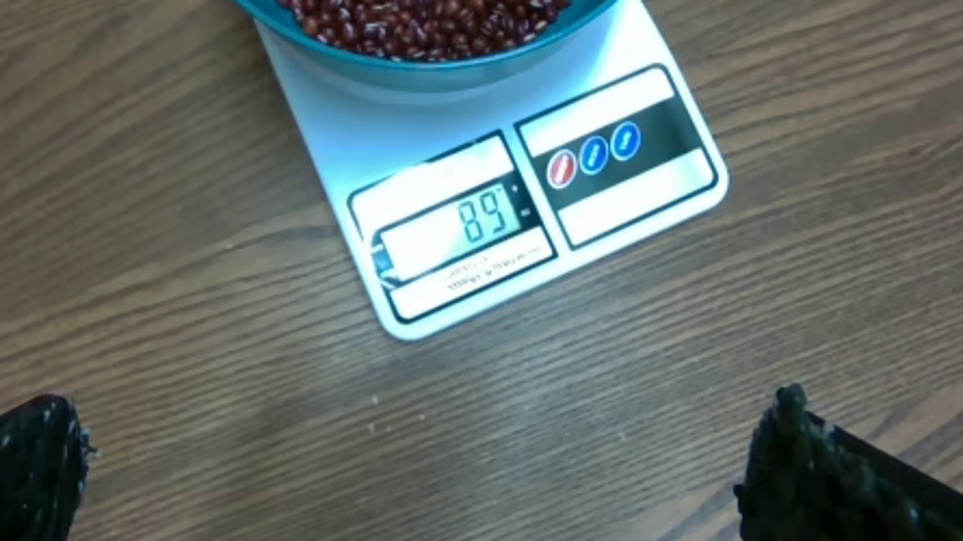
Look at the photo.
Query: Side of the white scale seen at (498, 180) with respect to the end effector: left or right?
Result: right
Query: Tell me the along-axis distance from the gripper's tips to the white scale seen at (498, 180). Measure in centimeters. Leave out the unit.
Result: 18.4
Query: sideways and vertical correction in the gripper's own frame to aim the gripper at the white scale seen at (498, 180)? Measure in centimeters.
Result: right: 2.9 and down: 4.8
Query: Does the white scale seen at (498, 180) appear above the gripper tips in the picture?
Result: yes
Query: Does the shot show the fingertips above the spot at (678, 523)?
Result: yes
